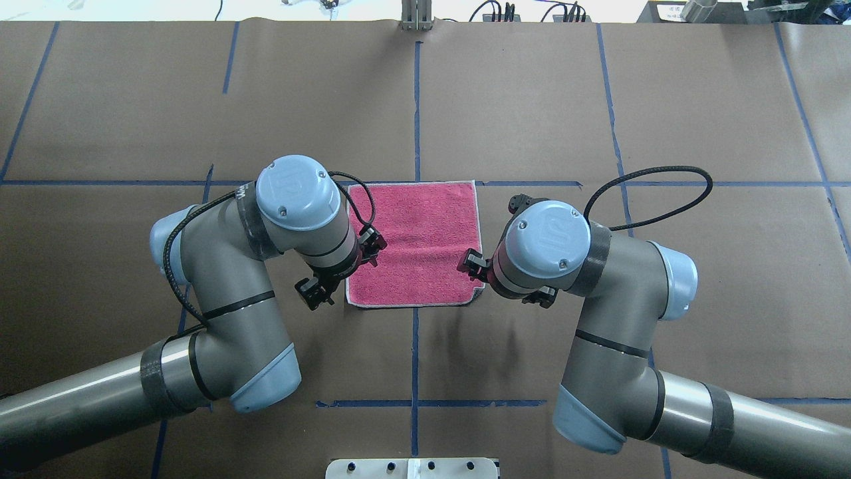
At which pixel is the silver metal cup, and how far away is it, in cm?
(695, 11), 107.5 cm
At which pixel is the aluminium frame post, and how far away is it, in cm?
(415, 14), 98.9 cm
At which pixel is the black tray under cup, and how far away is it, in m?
(655, 12), 1.104 m
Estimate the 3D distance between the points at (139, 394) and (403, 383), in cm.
40.3
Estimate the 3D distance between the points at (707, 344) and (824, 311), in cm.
23.0
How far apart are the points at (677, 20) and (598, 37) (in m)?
0.20
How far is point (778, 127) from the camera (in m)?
0.95
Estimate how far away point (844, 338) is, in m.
0.80
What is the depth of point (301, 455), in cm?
72.9
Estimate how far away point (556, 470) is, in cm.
72.3
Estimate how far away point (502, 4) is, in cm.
113.8
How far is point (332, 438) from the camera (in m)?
0.74
